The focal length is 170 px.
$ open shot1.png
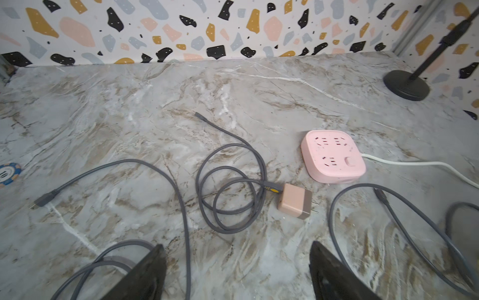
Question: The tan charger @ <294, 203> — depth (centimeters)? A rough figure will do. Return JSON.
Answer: {"result_cm": 26}

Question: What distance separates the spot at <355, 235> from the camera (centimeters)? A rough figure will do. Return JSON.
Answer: {"result_cm": 26}

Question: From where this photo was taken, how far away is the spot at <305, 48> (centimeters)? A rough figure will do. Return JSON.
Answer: {"result_cm": 56}

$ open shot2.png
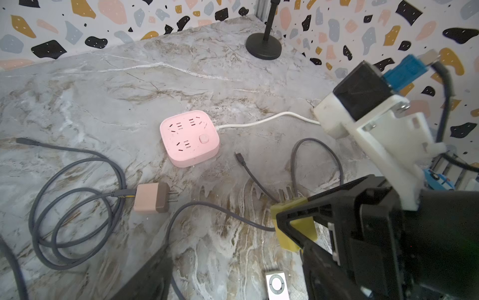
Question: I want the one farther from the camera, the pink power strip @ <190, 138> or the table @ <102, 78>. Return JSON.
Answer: {"result": "table"}

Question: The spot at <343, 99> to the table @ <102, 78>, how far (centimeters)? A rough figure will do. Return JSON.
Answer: {"result_cm": 49}

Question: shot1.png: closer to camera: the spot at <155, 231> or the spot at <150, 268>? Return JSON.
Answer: {"result": "spot at <150, 268>"}

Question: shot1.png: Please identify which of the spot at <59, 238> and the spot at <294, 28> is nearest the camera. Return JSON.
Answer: {"result": "spot at <59, 238>"}

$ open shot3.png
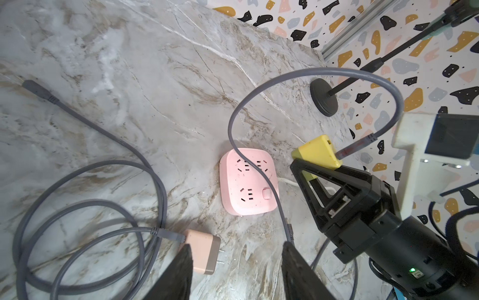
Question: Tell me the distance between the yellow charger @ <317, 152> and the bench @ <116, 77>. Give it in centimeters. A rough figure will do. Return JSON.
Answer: {"result_cm": 28}

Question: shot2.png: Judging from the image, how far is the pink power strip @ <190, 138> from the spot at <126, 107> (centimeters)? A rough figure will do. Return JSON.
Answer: {"result_cm": 17}

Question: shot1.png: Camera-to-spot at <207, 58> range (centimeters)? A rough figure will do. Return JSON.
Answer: {"result_cm": 52}

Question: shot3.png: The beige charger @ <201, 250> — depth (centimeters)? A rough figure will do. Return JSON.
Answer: {"result_cm": 20}

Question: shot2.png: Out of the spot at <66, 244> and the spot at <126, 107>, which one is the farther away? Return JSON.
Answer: {"result": "spot at <126, 107>"}

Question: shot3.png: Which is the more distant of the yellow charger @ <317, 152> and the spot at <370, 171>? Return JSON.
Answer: {"result": "spot at <370, 171>"}

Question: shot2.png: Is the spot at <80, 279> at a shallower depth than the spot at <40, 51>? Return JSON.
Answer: {"result": true}

